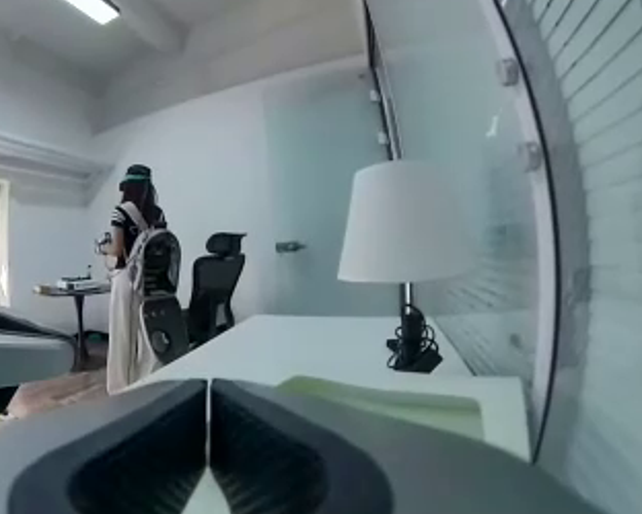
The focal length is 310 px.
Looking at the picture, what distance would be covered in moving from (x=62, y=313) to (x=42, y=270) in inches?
21.88

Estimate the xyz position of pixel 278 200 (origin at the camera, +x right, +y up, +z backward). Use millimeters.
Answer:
(-333, 466, -2528)

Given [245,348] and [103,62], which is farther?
[103,62]

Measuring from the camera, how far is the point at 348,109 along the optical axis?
2.461 metres

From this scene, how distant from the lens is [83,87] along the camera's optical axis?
8.407 feet

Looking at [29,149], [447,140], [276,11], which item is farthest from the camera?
[276,11]

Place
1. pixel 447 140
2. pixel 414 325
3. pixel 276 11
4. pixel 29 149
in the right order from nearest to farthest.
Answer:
1. pixel 414 325
2. pixel 447 140
3. pixel 29 149
4. pixel 276 11

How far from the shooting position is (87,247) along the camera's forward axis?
2.931 meters

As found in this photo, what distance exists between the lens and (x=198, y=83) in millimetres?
2640

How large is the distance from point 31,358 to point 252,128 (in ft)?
9.047

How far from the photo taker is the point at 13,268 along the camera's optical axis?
2010mm

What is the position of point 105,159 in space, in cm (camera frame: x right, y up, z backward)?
(-237.6, 111.4, -279.5)

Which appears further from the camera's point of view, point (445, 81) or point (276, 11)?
point (276, 11)

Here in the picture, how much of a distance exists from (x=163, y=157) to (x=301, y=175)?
4.697ft

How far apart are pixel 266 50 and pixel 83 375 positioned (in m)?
3.414

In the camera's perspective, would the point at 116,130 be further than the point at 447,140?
Yes

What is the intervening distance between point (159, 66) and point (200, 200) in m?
1.726

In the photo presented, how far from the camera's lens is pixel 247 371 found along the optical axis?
648 mm

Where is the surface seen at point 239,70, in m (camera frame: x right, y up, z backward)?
(-0.679, 1.789, -2.590)

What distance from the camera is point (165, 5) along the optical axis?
7.392ft

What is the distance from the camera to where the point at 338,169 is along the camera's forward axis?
97.32 inches

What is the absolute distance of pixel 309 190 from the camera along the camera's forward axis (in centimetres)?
249.9

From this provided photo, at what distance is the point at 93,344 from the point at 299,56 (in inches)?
133.89
